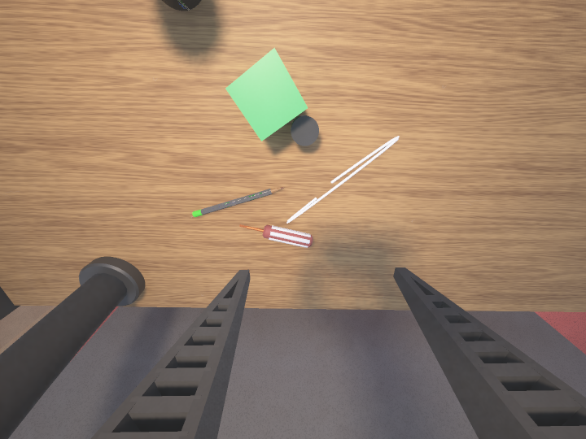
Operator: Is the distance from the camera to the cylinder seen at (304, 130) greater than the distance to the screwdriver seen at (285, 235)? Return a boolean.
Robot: False
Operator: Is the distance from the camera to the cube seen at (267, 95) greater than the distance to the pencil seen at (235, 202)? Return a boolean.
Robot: False
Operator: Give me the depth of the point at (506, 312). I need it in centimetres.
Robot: That's 65.9cm.
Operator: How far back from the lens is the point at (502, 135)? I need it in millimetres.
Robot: The depth is 268mm.
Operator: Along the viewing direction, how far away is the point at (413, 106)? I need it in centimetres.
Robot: I'd estimate 25.4cm.
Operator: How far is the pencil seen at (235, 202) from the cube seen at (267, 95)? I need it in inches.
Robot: The distance is about 5.6in.
